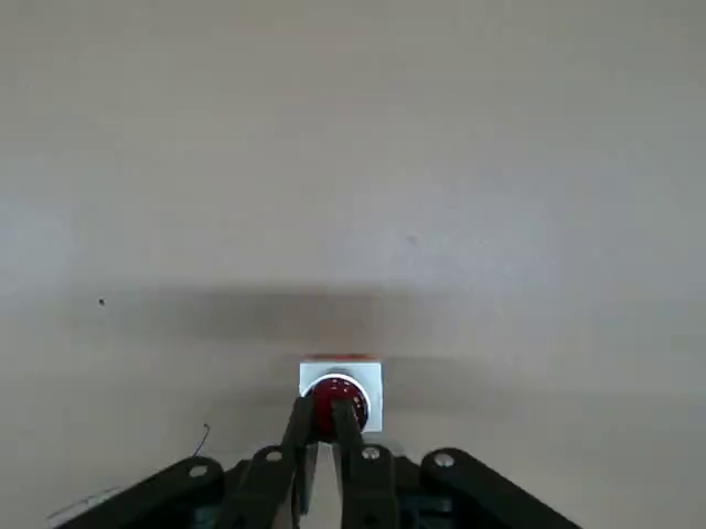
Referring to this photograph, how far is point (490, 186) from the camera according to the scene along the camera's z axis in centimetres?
23.9

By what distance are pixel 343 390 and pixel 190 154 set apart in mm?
164

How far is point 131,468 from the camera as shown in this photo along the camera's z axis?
9.44 inches

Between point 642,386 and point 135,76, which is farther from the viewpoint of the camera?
point 135,76

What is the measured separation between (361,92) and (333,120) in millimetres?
23

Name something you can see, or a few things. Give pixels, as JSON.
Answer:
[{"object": "red button switch", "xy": [338, 395]}]

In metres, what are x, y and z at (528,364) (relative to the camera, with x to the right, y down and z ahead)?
(0.096, 0.054, 0.233)

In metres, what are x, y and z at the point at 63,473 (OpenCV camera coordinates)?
(-0.166, 0.118, 0.241)

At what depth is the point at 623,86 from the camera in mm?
238

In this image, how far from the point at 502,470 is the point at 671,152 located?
199mm

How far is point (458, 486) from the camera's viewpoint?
0.306ft

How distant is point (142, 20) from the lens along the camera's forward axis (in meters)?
0.252

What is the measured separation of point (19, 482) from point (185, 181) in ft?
0.643

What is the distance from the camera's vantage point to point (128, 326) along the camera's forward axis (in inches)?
9.60

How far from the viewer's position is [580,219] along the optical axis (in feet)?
0.773

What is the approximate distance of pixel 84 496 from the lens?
240 mm
